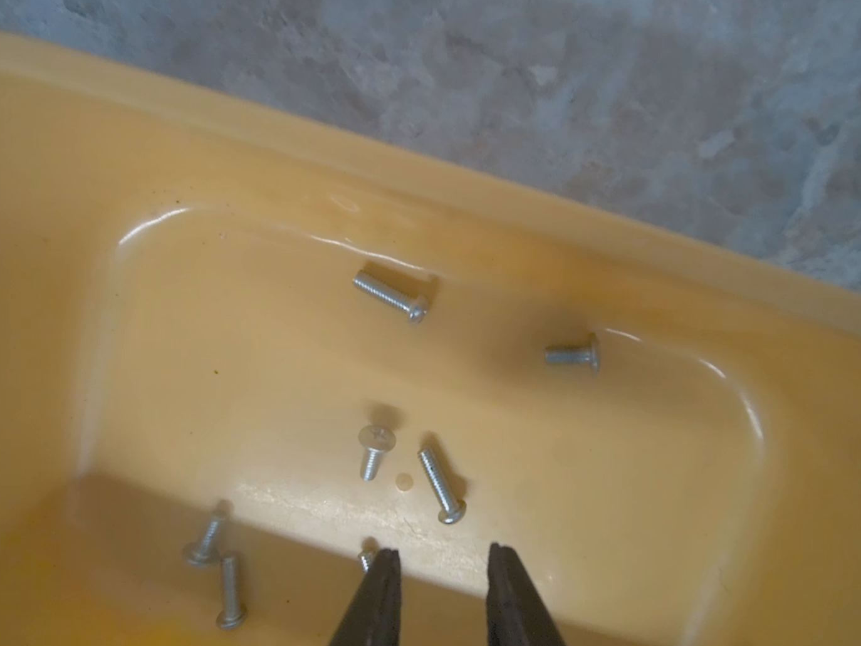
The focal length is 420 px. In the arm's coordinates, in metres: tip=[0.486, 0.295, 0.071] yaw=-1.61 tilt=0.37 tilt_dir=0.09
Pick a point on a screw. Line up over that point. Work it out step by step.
Screw: pixel (451, 514)
Where the gripper would land: (453, 479)
Error right in the picture: about -0.001 m
Error up in the picture: about -0.011 m
Picture right, in the arm's axes = (cos(yaw), sin(yaw)) = (cos(-1.61), sin(-1.61)) = (-0.039, -0.999)
Picture up, in the arm's axes = (-sin(yaw), cos(yaw)) = (0.999, -0.039)
Move = error right * picture right + error up * picture up = -0.001 * (-0.039, -0.999) + (-0.011) * (0.999, -0.039) = (-0.011, 0.001) m
Target = tip + move = (0.486, 0.295) + (-0.011, 0.001) = (0.475, 0.296) m
Length of the move = sqrt((-0.011)^2 + 0.001^2) = 0.011 m
Lined up before the move (within 0.02 m)? 0.011 < 0.02, so yes
